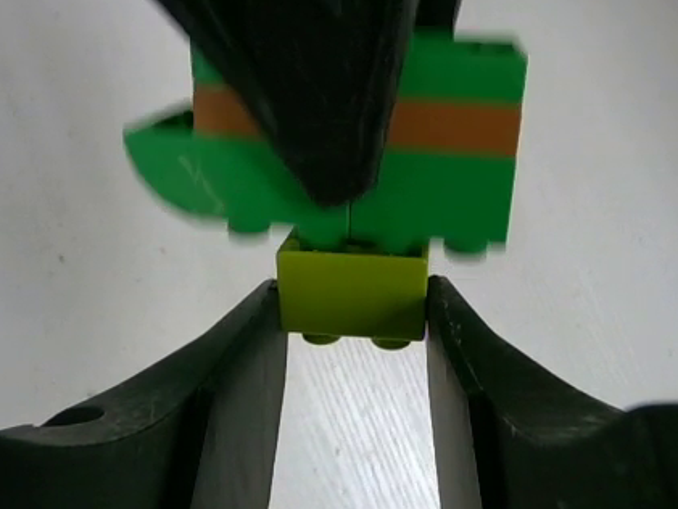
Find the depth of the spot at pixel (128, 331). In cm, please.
33.1
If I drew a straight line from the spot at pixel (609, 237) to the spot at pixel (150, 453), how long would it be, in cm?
40.5
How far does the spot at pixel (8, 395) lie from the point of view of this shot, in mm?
313
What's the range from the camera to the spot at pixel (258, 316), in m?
0.121
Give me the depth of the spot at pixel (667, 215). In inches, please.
17.0
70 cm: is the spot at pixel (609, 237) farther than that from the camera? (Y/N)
N
